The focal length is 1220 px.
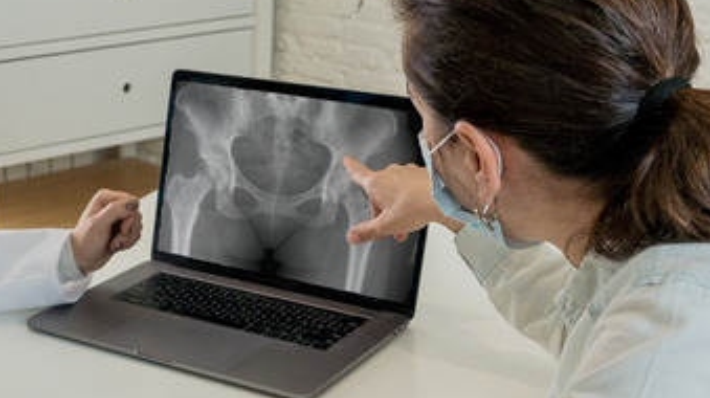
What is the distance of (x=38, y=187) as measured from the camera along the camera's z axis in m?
3.65

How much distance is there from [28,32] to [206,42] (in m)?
0.59

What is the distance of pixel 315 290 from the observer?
148cm

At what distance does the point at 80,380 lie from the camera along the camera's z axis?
1269mm

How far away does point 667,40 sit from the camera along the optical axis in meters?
0.91

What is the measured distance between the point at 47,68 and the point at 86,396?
1841mm

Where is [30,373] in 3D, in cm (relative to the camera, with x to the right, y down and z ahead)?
(-35, 19, 128)

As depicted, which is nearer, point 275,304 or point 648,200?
point 648,200

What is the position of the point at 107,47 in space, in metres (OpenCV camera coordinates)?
(-0.63, -0.39, 3.06)

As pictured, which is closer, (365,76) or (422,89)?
(422,89)

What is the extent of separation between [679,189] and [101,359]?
27.4 inches

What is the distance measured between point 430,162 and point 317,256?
471 millimetres

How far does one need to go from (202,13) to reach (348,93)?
1.89 meters

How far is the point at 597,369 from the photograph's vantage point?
0.84m

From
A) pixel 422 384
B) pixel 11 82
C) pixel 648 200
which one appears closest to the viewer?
pixel 648 200

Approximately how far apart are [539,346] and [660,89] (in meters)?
0.60

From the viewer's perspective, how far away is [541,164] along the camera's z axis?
0.93 meters

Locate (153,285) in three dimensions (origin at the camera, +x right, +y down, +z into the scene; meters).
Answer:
(-0.25, 0.11, 1.50)

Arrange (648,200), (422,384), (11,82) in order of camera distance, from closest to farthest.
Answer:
(648,200)
(422,384)
(11,82)

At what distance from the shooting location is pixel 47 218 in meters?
3.34

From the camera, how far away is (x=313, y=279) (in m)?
1.48

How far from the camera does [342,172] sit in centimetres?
146
